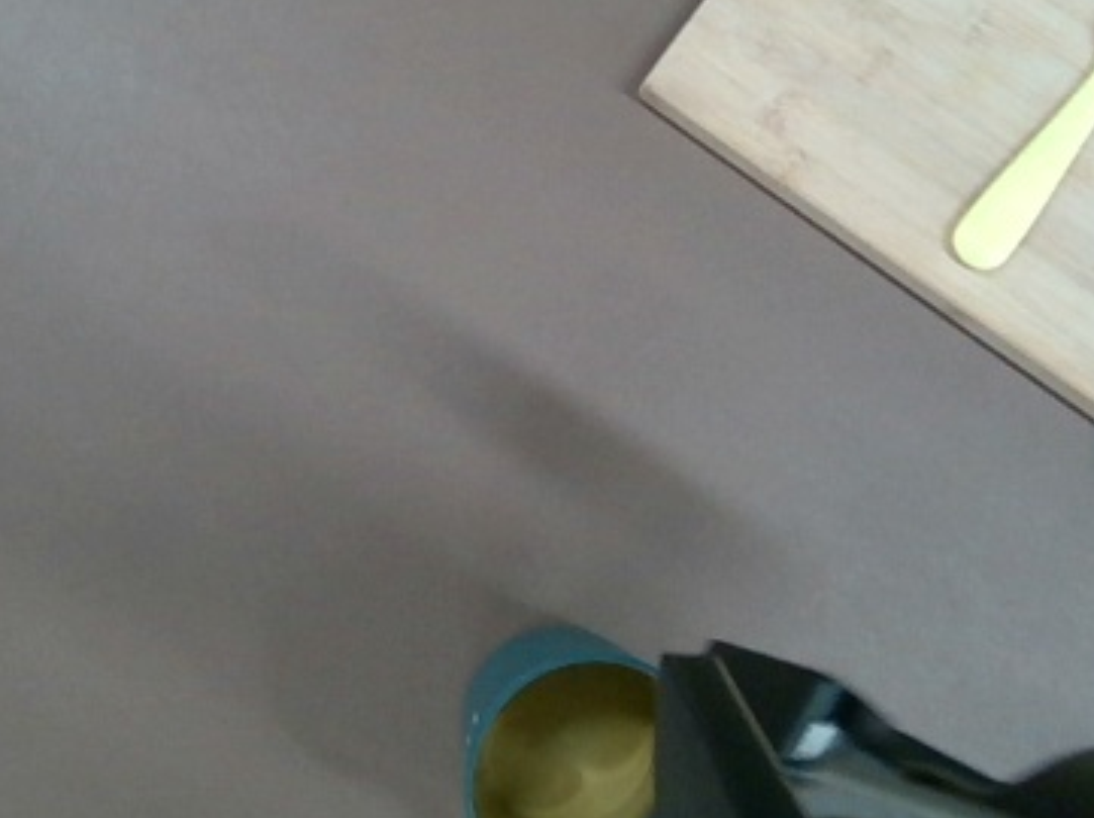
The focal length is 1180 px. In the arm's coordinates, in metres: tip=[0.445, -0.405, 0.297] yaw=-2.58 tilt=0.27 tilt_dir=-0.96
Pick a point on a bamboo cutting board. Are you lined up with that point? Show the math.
Bamboo cutting board: at (862, 34)
Where the gripper would land: (375, 576)
Error right in the image ≈ 0.202 m
Error up in the image ≈ 0.212 m
Image right, in the arm's axes = (cos(yaw), sin(yaw)) = (cos(-2.58), sin(-2.58)) = (-0.846, -0.533)
Image up, in the arm's axes = (-sin(yaw), cos(yaw)) = (0.533, -0.846)
Move = error right * image right + error up * image up = 0.202 * (-0.846, -0.533) + 0.212 * (0.533, -0.846) = (-0.058, -0.287) m
New position = tip + move = (0.445, -0.405) + (-0.058, -0.287) = (0.387, -0.692) m
Length of the move = sqrt((-0.058)^2 + (-0.287)^2) = 0.293 m
Lined up (within 0.02 m)? 0.293 >= 0.02, so no
